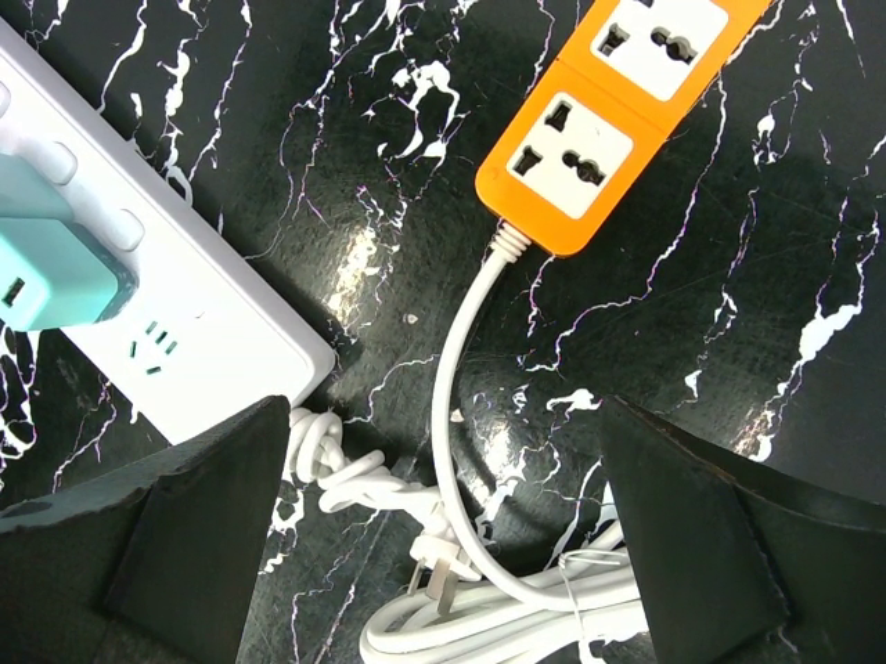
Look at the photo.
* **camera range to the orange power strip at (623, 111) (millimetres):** 188
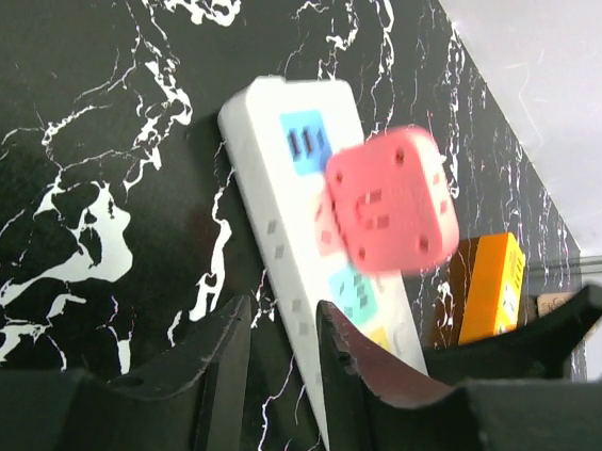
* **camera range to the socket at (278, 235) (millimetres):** 200
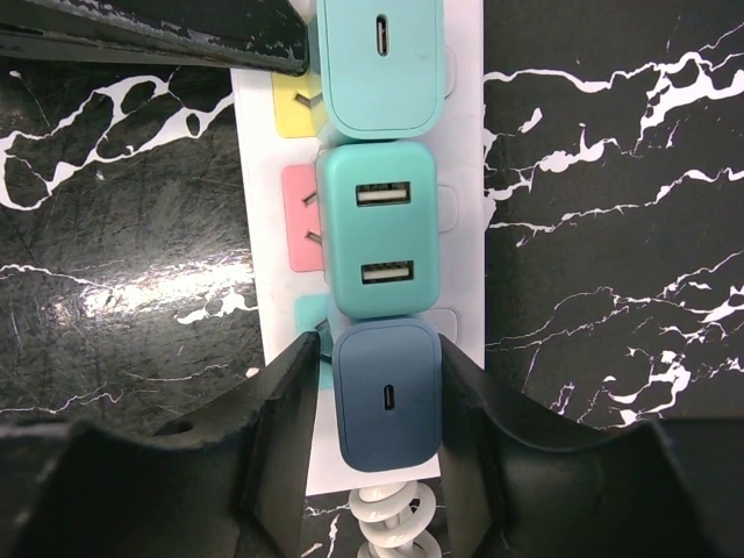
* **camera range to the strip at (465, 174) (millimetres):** 146
